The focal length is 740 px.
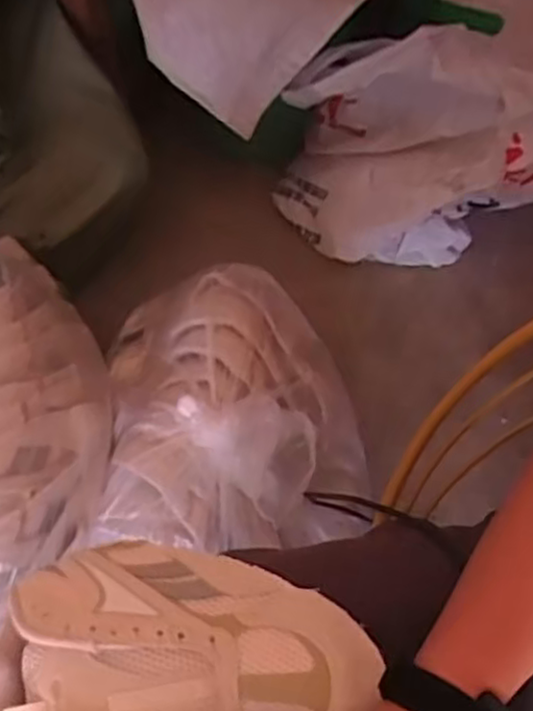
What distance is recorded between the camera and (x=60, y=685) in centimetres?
38.7

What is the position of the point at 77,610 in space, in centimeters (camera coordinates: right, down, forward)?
(-10.3, 13.9, 39.5)

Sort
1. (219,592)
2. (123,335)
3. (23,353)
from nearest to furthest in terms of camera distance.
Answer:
(219,592)
(23,353)
(123,335)

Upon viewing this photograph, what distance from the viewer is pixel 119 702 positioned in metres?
0.376

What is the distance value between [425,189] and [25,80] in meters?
0.539

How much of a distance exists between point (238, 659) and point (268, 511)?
30.2cm

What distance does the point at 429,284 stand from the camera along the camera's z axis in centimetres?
120.9

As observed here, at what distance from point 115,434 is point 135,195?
1.662 feet

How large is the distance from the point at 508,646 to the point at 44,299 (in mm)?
671

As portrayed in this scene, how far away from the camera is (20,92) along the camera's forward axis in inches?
42.20

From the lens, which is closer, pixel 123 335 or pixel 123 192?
pixel 123 335

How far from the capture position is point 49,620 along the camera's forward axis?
38.8cm

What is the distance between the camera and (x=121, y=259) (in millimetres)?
1259

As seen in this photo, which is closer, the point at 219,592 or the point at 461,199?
the point at 219,592

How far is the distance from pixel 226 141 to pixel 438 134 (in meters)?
0.326

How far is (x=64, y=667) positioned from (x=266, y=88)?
0.928 meters

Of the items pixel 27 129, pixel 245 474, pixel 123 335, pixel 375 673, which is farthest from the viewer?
pixel 27 129

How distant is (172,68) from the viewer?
112.6 centimetres

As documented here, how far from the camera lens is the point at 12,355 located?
770 millimetres

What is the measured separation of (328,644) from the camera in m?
0.381

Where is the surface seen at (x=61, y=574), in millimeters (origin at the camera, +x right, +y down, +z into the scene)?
(-118, 127, 423)

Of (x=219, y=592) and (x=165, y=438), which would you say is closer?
(x=219, y=592)

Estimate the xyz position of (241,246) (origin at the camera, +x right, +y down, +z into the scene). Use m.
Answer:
(-0.037, -0.164, 1.250)
